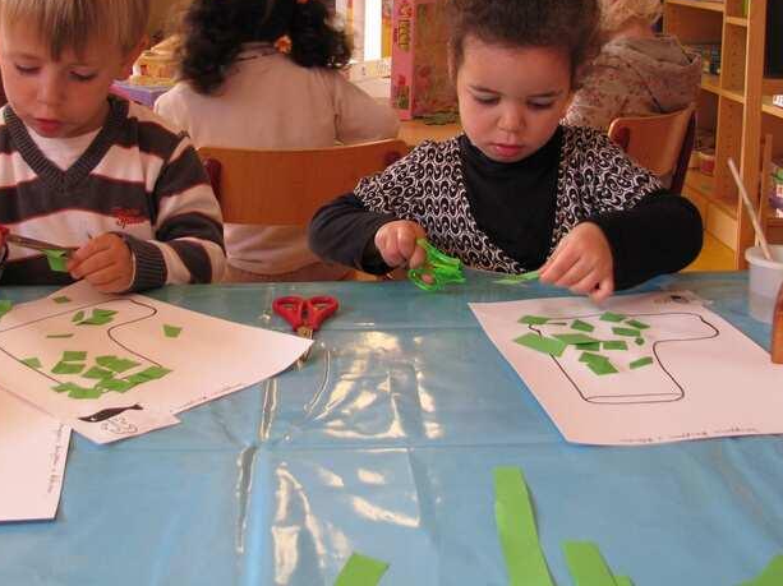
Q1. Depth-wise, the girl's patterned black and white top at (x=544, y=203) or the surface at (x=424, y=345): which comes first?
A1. the surface at (x=424, y=345)

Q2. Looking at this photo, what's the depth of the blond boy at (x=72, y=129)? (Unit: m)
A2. 1.47 m

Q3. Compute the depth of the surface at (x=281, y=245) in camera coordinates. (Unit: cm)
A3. 199 cm

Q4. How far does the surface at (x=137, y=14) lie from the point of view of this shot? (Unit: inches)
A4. 56 in

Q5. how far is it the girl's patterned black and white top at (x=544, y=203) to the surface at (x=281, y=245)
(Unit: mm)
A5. 559 mm

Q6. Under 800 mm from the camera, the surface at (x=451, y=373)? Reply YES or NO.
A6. NO

